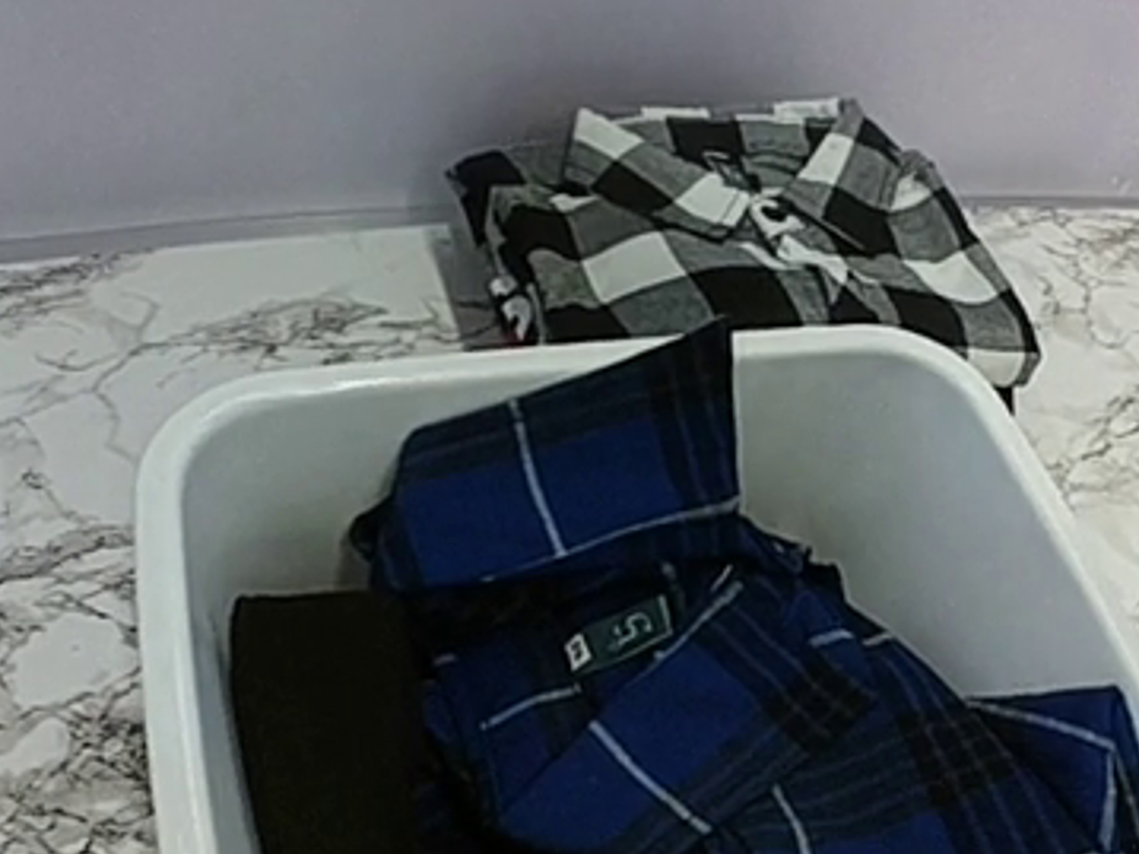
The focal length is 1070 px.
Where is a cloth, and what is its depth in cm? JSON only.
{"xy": [671, 220], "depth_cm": 49.4}
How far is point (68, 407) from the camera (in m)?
0.463
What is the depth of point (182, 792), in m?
0.213
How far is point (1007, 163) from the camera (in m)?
0.768
